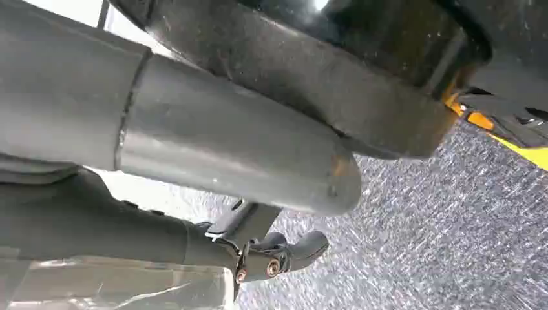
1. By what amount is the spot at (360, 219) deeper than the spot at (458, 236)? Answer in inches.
6.2 inches.
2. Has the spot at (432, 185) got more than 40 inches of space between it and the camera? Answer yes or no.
No.
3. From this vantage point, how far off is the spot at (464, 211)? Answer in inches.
21.3 inches.
